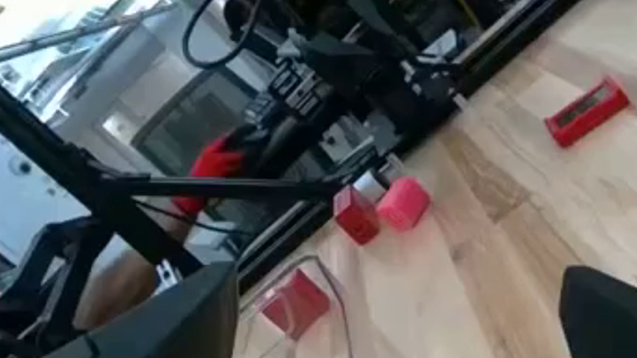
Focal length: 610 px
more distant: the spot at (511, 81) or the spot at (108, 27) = spot at (108, 27)
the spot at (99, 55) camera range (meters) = 4.394
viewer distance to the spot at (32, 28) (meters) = 4.245
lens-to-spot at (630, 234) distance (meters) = 0.354
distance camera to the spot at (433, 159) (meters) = 0.679
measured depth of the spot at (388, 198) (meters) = 0.595
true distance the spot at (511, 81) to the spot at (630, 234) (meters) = 0.351
